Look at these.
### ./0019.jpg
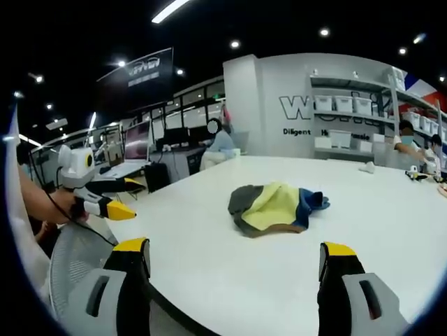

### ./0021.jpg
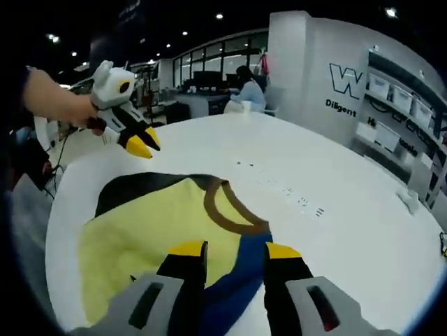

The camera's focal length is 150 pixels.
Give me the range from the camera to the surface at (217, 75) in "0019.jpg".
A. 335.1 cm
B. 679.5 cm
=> A
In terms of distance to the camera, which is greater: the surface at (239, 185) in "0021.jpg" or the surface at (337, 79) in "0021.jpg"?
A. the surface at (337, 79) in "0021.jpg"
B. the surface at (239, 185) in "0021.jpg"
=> A
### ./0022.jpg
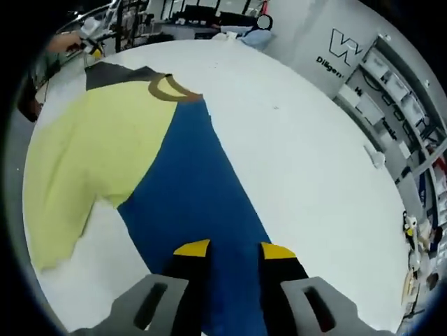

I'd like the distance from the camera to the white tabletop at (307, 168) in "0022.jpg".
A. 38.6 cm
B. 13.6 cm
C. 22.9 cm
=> C
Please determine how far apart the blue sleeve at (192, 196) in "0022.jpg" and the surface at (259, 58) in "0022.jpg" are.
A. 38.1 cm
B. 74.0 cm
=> B
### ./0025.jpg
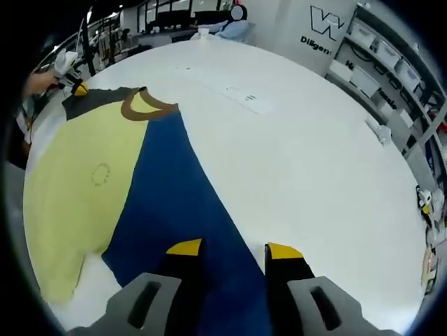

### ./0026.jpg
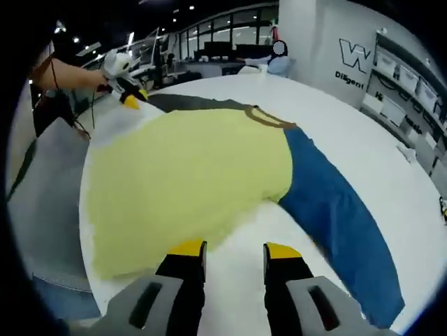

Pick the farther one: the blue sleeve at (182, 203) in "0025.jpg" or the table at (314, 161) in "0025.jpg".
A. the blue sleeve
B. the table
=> B
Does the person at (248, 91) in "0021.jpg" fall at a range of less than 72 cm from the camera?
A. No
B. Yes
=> A
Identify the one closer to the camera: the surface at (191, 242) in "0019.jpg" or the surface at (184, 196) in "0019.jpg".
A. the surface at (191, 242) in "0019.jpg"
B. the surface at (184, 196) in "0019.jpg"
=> A
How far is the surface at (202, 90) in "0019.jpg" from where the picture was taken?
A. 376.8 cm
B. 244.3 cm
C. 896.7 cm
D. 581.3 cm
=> A
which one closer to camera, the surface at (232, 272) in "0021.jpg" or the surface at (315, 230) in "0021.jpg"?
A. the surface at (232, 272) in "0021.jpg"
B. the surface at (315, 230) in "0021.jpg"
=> A
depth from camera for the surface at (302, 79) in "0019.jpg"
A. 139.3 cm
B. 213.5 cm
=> B
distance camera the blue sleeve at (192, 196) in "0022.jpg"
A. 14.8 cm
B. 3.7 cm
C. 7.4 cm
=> A
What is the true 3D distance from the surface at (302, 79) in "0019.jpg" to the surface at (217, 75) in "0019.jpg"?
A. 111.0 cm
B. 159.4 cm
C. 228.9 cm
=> C
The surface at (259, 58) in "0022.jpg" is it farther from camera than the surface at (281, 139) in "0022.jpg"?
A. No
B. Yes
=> B
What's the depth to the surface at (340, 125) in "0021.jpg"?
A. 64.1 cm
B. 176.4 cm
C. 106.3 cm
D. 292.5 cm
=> B
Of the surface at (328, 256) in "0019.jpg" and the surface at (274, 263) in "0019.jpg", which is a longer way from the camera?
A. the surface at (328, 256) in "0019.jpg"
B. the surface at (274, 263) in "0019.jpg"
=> B
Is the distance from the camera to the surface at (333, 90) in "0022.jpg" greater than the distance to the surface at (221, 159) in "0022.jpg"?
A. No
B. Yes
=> B
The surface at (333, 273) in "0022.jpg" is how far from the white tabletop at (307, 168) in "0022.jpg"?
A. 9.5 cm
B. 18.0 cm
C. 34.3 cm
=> B
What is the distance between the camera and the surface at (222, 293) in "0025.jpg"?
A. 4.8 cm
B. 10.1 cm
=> B
